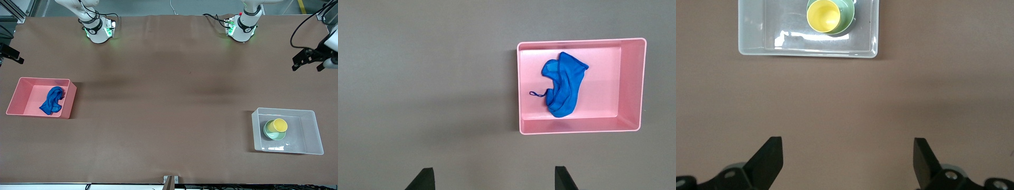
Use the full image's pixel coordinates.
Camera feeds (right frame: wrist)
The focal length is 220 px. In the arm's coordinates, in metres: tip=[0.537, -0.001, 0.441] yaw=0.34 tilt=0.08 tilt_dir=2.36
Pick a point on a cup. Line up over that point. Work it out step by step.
Cup: at (824, 16)
Going straight down, the gripper lands at: (864, 87)
Gap right in the image ≈ -0.090 m
Gap up in the image ≈ 0.178 m
Image right, in the arm's axes = (cos(yaw), sin(yaw)) = (cos(0.34), sin(0.34)) = (0.943, 0.333)
Image up, in the arm's axes = (-sin(yaw), cos(yaw)) = (-0.333, 0.943)
Move = gap right · image right + gap up · image up = -0.090 · (0.943, 0.333) + 0.178 · (-0.333, 0.943) = (-0.144, 0.138) m
New position = tip + move = (0.537, -0.001) + (-0.144, 0.138) = (0.393, 0.137) m
Length of the move = √((-0.144)² + 0.138²) = 0.199 m
Already lined up (within 0.02 m)? 0.199 ≥ 0.02, so no
